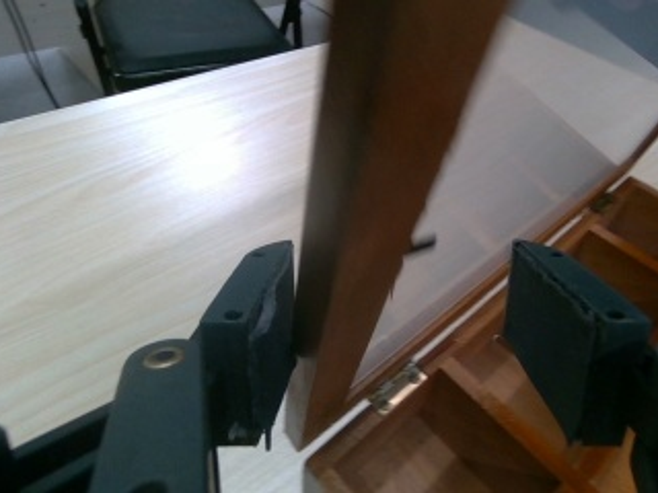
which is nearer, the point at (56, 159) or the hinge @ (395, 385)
the hinge @ (395, 385)
